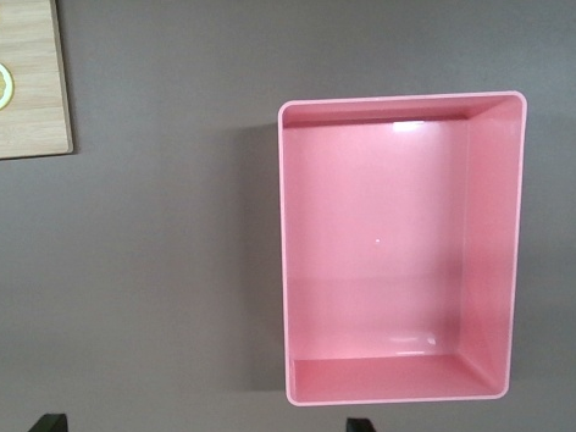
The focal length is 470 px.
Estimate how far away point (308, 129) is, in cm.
55.9
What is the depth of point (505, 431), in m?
0.62
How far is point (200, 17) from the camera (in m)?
0.54
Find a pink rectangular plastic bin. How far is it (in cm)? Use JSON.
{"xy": [400, 188], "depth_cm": 57.0}
